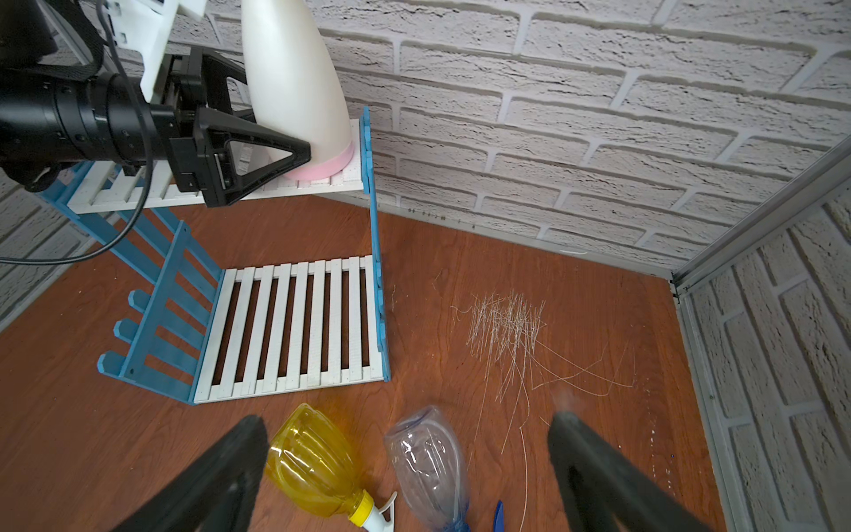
1. If a flash went off at the camera, which object would its light reach first, the translucent yellow plastic spray bottle @ (311, 462) or the cream-white bottle @ (294, 84)?
the cream-white bottle
2. If a photographer sorted just the translucent yellow plastic spray bottle @ (311, 462) and the cream-white bottle @ (294, 84) into near and far layers, would the cream-white bottle @ (294, 84) go in the foreground or the background?
the foreground
3. A person stands in front of the camera, facing it. Which of their hands, right or left, is nearer to the cream-white bottle @ (294, 84)?
right
4. If the goal is to get the cream-white bottle @ (294, 84) nearer the photo's vertical midline, should I tap its left or right side?
left
